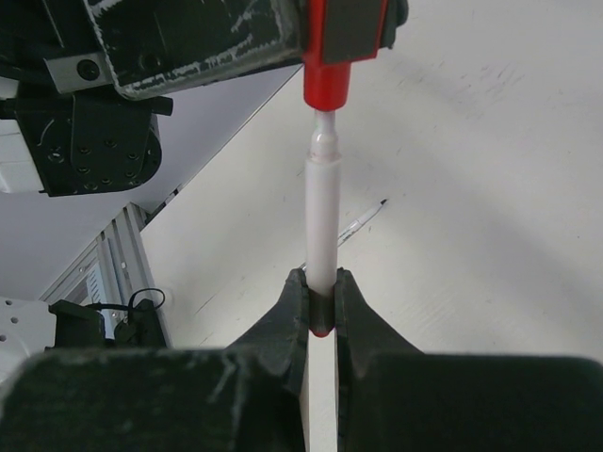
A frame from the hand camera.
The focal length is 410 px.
### Determine whether point column 326, row 385 or point column 275, row 135 is closer to the camera.
Point column 326, row 385.

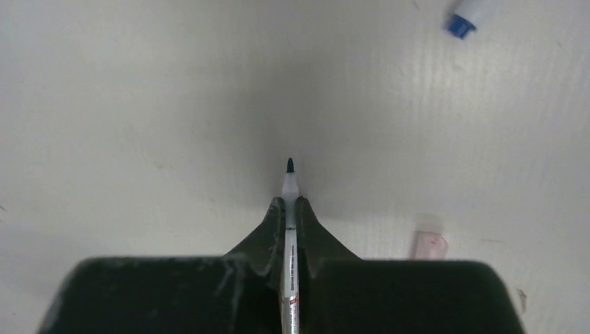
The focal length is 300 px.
### Determine whether point column 357, row 307 or point column 12, row 187 is closer to the camera.
Point column 357, row 307.

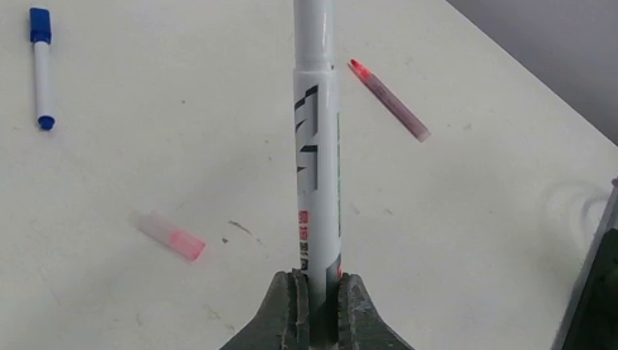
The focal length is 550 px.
### Determine whether point column 449, row 84 or point column 521, row 268 is closer to the camera.
Point column 521, row 268.

